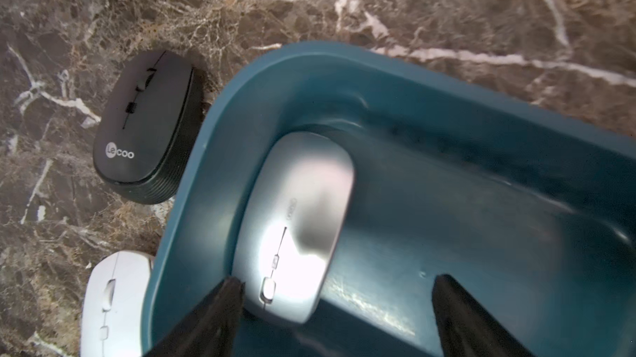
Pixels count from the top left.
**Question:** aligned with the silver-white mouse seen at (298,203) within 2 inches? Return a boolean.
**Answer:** True

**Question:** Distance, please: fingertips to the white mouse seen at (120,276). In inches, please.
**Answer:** 6.1 inches.

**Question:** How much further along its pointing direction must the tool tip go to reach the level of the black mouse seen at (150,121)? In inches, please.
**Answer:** 3.1 inches.

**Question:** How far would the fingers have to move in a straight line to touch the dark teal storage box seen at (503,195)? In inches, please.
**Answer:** 4.4 inches.

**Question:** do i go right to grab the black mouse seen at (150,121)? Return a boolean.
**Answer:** False

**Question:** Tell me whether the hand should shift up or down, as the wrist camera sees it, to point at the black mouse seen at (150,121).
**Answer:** Up.

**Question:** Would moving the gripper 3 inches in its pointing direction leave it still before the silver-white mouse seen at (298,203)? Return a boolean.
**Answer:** False

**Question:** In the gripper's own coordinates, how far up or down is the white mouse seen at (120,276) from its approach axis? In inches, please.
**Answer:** Down 1.9 inches.

